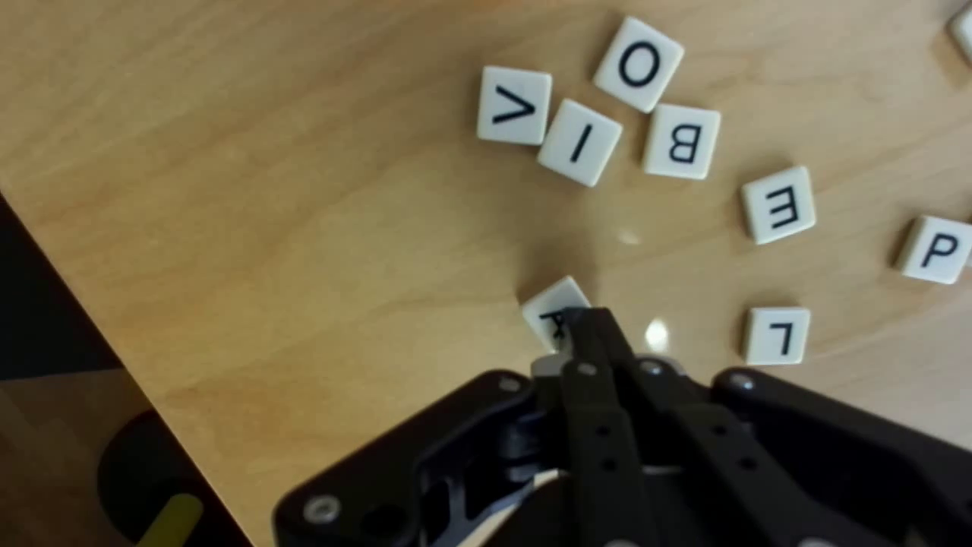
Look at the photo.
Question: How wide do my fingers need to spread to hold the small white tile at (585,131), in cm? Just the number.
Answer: 2

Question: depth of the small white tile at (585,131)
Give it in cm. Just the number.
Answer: 15

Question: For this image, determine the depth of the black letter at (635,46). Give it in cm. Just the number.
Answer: 15

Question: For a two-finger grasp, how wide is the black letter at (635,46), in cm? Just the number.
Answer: 1

